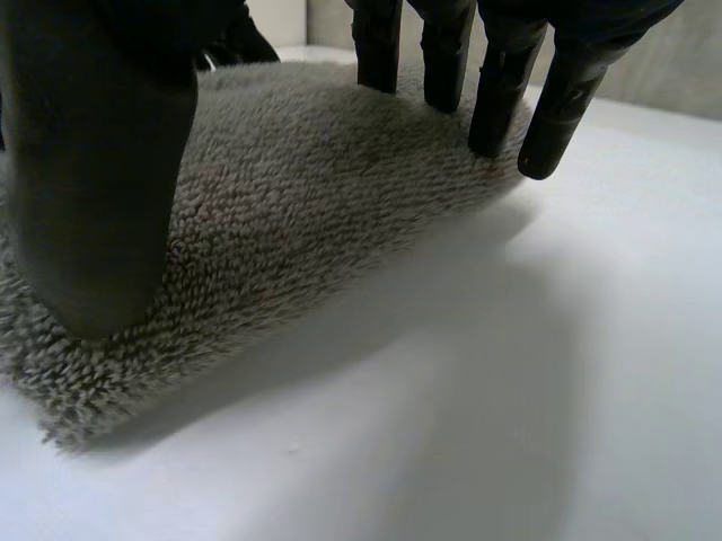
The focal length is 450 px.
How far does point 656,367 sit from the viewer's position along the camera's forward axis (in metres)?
0.184

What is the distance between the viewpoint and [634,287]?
0.228 metres

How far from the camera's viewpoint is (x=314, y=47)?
2.642 feet

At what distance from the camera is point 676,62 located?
48.6 centimetres

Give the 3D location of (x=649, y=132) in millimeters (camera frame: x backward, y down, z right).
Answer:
(-448, -137, 297)

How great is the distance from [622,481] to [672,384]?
5.7cm

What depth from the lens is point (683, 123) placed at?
0.474 meters

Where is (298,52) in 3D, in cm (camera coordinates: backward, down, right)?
(-77.0, -37.4, -10.2)

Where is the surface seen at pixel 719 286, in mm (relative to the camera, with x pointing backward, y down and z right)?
(-231, 11, 190)

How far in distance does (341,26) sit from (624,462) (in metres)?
0.807

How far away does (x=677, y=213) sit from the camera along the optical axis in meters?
0.302

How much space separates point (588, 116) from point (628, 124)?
0.137 ft

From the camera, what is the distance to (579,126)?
0.457 metres

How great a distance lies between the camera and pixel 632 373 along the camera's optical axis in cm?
18.1

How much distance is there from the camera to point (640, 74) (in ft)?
1.681
